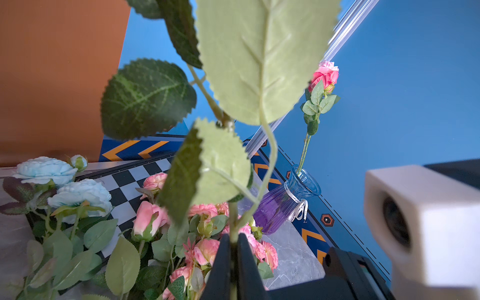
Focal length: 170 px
Prompt: If this photo were flipped left-to-right, would the vase be to the right or left of the pale pink bloom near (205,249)?
Response: Left

Prompt: Scanning the picture left to right like English text, which would you reach first, the pale pink bloom or the vase?
Response: The pale pink bloom

Prompt: Which would a lidar pulse from the camera bounce back from sooner: the pale pink bloom or the vase?
Response: The pale pink bloom

Prompt: For a time-of-flight sensor at the lens, would the pale pink bloom or the vase return its echo later? Answer the vase or the pale pink bloom.
Response: The vase

Prompt: Would the left arm have the shorter reach to the checkerboard near (122,178), if arms stood at the photo's left and right edges?
Response: Yes

